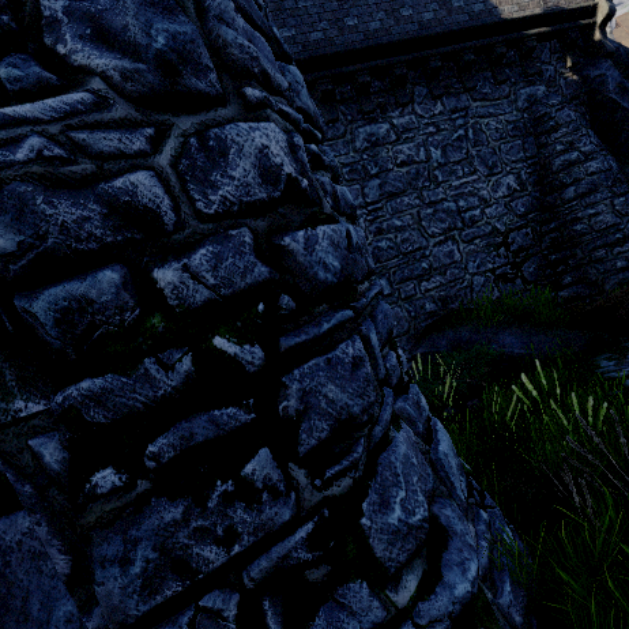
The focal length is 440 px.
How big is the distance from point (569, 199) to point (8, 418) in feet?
44.3

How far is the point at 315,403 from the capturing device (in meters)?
2.13

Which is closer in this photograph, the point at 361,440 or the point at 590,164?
the point at 361,440

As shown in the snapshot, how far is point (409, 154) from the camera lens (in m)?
11.5

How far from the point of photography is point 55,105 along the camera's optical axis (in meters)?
1.78

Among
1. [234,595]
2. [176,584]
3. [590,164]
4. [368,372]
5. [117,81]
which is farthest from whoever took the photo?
[590,164]

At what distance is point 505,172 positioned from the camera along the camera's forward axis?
40.2 feet

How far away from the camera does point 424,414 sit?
3.59 m

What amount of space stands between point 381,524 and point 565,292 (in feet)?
38.8

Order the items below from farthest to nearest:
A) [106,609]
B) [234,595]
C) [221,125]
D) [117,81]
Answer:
[221,125] > [117,81] > [234,595] > [106,609]

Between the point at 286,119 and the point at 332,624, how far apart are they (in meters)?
2.71

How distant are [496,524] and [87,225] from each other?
342 centimetres

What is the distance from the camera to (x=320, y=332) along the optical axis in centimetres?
222

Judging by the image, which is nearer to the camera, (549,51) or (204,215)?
(204,215)

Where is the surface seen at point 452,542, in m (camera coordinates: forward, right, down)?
(2.56, 0.85, 1.42)

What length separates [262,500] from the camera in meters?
1.88

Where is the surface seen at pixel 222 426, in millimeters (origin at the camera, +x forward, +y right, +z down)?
(1865, -405, 501)

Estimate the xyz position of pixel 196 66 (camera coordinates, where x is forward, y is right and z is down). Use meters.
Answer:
(2.16, -0.55, -1.13)

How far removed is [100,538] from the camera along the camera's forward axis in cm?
154

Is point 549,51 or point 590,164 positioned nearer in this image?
point 590,164

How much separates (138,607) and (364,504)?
110cm

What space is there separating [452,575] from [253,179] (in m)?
2.33

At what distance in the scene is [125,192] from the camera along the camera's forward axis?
182 cm
